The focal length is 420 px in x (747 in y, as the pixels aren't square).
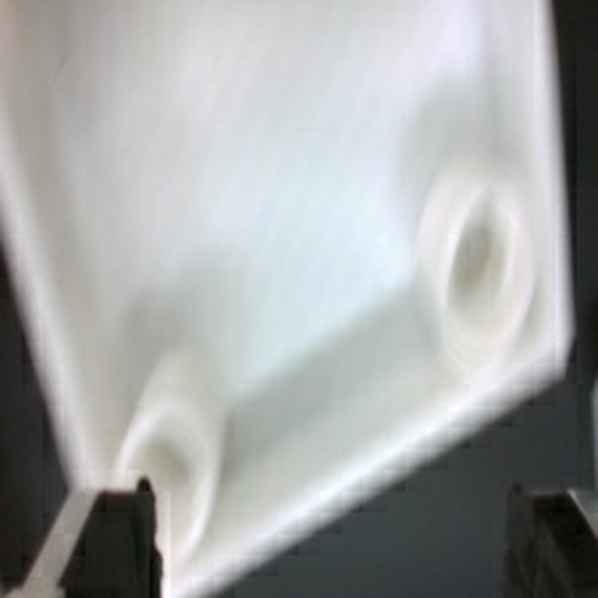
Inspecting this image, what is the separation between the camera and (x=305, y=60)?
0.150 meters

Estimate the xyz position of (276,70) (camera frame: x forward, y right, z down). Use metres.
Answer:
(0.150, -0.010, -0.045)

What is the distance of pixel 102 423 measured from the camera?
0.152m

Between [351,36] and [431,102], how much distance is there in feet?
0.108

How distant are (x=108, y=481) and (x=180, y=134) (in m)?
0.074

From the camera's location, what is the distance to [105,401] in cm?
15.7

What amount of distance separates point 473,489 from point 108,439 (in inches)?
5.92

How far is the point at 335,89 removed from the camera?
0.152 m

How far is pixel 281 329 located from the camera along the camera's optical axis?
0.167 meters

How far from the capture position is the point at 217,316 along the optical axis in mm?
164

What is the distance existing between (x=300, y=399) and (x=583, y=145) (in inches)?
4.87

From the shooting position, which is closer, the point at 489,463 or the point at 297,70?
the point at 297,70

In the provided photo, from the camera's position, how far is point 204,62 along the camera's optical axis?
14.8cm

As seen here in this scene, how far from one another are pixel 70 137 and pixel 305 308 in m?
0.091

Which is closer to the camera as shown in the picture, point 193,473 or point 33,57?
point 33,57

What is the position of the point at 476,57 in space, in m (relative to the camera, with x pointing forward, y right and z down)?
(0.154, 0.063, -0.049)

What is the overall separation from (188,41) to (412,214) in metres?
0.089

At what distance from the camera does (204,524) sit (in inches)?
6.05

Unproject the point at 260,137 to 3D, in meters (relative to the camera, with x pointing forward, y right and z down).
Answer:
(0.153, -0.016, -0.032)

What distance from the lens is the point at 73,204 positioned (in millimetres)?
153
